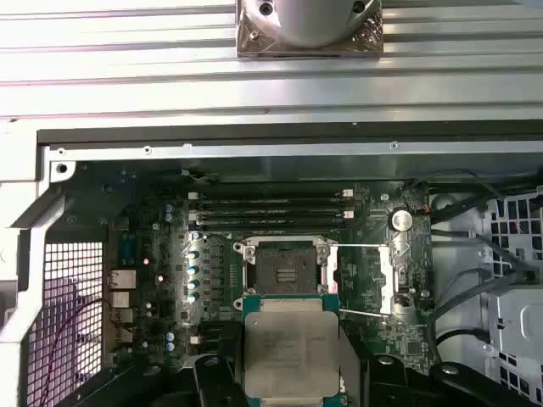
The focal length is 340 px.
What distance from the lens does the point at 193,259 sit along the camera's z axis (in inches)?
12.98

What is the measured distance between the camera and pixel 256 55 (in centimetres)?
36.3

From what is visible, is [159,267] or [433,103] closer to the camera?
[159,267]

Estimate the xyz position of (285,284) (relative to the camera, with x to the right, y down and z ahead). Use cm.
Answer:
(1.5, 7.4, 32.5)

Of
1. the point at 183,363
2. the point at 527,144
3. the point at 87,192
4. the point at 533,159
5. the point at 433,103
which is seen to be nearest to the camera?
the point at 527,144

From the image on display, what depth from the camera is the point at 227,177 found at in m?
0.336

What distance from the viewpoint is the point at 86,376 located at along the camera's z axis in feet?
0.879

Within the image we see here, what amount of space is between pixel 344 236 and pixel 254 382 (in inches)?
8.03

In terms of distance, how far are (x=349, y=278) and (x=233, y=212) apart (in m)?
0.131

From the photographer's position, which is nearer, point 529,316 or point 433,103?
point 529,316

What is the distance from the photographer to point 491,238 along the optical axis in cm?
33.2

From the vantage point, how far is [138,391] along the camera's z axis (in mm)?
94

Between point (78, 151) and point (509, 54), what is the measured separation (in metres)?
0.427

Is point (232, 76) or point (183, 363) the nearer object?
point (183, 363)

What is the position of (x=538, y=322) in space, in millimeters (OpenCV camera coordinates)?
(195, 84, 241)

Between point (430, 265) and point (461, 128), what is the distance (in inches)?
7.13

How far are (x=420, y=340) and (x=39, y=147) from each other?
347 mm

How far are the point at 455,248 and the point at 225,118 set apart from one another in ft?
0.903

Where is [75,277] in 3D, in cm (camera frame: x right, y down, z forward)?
(-15.0, 5.4, 25.8)

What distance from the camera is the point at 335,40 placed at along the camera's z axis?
0.353m

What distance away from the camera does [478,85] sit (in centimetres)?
35.7

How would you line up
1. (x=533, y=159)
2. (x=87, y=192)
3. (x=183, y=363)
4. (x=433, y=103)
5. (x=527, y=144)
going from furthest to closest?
(x=433, y=103) > (x=183, y=363) > (x=533, y=159) > (x=87, y=192) > (x=527, y=144)

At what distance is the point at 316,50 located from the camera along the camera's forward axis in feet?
1.176
